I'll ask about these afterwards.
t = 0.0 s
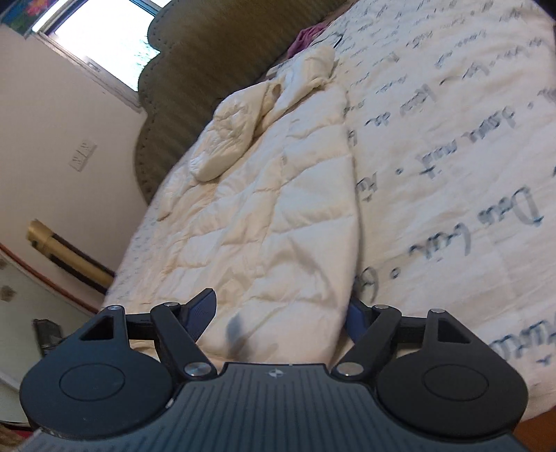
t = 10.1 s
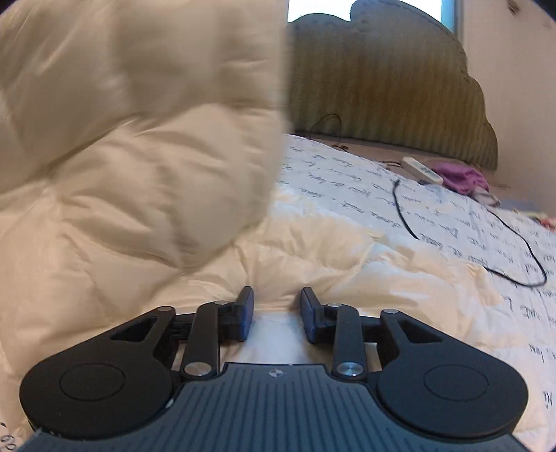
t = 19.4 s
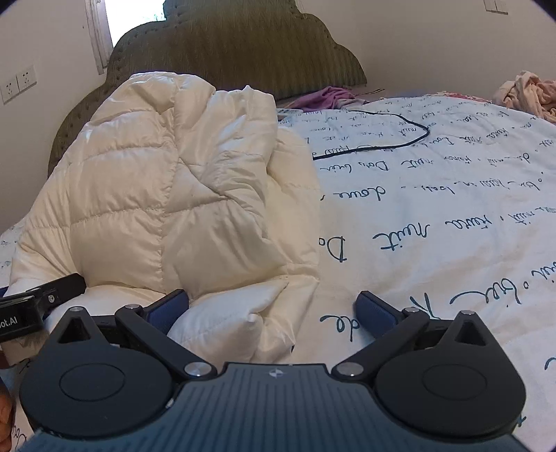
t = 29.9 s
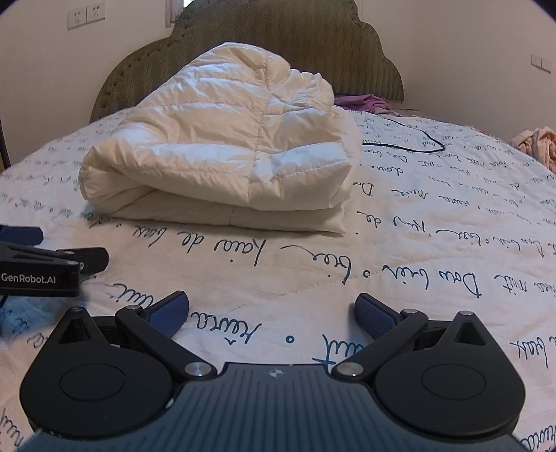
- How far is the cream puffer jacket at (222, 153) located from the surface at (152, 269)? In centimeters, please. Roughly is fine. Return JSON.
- {"answer_cm": 10}
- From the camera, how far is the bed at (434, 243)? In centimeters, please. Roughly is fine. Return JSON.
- {"answer_cm": 19}
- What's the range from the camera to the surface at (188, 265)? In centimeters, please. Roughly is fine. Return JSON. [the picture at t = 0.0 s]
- {"answer_cm": 29}
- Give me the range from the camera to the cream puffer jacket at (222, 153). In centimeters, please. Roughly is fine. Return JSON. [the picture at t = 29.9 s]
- {"answer_cm": 19}
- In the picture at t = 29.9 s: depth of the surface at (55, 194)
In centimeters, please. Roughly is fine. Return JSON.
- {"answer_cm": 25}
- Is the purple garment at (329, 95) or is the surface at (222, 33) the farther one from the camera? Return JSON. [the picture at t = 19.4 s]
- {"answer": "surface at (222, 33)"}
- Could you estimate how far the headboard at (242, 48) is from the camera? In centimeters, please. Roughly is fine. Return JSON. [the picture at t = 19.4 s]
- {"answer_cm": 103}
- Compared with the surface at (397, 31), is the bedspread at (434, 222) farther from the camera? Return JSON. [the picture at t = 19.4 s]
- {"answer": false}
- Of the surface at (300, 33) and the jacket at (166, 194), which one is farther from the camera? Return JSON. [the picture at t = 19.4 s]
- {"answer": "surface at (300, 33)"}
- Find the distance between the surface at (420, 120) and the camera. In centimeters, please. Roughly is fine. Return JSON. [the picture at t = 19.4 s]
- {"answer_cm": 40}
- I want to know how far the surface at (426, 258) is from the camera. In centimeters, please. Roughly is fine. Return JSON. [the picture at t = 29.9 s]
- {"answer_cm": 18}
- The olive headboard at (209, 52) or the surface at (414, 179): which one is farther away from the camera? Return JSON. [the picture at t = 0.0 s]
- {"answer": "olive headboard at (209, 52)"}
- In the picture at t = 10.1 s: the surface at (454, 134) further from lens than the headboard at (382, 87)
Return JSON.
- {"answer": true}
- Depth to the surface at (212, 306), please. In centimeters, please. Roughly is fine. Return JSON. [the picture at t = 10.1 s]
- {"answer_cm": 9}
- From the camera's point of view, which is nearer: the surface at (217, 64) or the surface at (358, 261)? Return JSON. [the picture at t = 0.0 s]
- {"answer": "surface at (358, 261)"}
